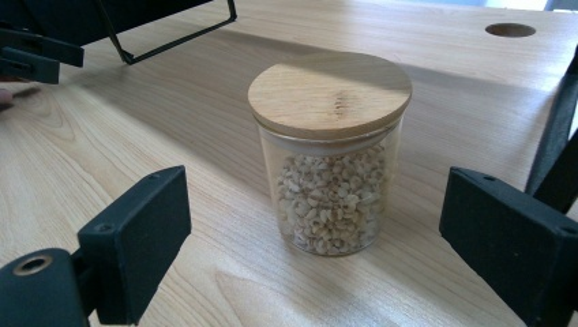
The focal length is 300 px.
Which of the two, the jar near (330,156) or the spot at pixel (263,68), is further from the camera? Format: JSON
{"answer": "spot at pixel (263,68)"}

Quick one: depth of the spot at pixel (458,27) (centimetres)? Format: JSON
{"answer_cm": 36.9}

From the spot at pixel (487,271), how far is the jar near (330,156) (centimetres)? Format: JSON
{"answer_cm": 5.8}

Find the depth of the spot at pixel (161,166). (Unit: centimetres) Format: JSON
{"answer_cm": 22.9}

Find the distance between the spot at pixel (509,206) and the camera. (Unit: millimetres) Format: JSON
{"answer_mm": 71}

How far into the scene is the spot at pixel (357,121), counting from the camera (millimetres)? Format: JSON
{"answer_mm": 101}

